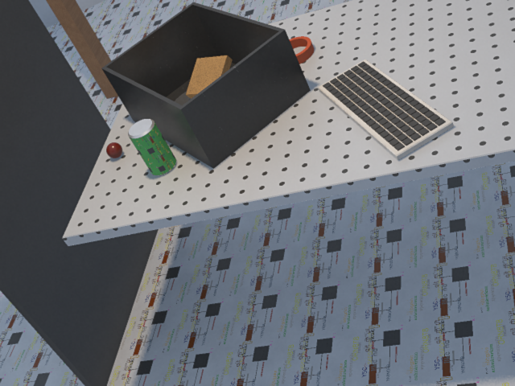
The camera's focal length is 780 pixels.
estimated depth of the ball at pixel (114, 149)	6.3 ft.
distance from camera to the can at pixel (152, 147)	5.7 ft.
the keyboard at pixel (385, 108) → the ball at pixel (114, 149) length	2.2 ft.
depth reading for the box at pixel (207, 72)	6.2 ft.
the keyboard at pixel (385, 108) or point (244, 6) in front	The keyboard at pixel (385, 108).
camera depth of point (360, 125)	5.3 ft.
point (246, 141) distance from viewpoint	5.8 ft.
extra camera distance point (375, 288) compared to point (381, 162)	1.9 ft.
